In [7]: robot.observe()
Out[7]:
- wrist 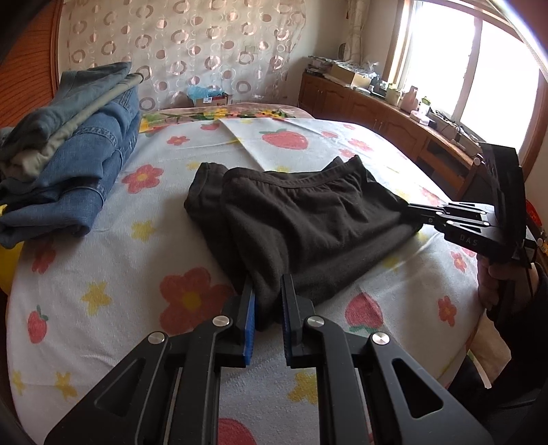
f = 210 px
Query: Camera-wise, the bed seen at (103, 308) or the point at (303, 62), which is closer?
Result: bed seen at (103, 308)
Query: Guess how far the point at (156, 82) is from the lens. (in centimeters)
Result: 135.6
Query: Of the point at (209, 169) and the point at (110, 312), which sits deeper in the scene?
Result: point at (209, 169)
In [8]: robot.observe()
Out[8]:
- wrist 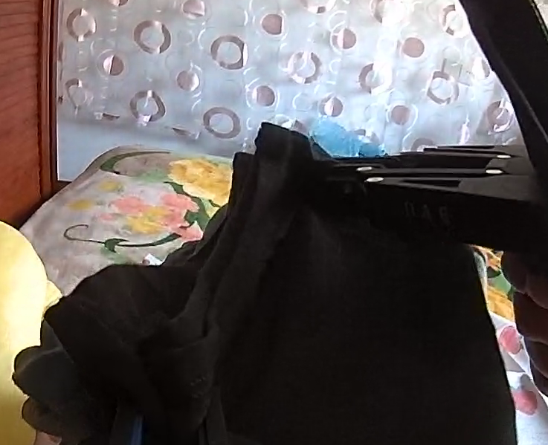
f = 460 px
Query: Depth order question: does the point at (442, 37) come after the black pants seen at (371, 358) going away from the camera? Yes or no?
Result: Yes
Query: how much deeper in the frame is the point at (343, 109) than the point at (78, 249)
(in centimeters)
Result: 125.8
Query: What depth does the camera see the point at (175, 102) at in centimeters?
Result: 194.7
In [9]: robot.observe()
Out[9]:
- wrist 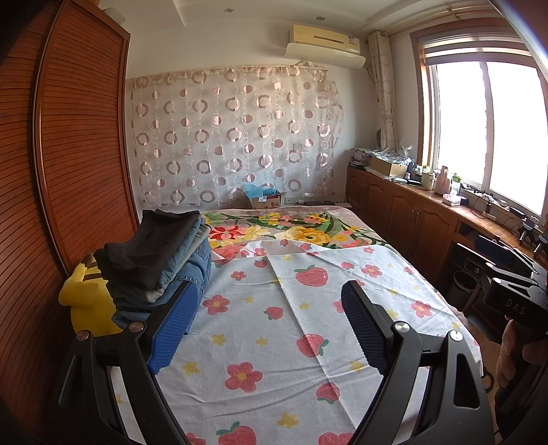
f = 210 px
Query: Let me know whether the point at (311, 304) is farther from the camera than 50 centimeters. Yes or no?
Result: No
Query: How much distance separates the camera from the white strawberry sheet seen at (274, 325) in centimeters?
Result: 34.9
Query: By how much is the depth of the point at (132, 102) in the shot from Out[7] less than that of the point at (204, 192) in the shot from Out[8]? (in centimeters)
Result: 87.5
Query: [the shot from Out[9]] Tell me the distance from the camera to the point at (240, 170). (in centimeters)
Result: 212.4
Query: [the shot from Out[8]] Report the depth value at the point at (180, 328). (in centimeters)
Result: 10.2
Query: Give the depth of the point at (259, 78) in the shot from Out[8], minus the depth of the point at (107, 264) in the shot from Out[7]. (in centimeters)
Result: 177.6
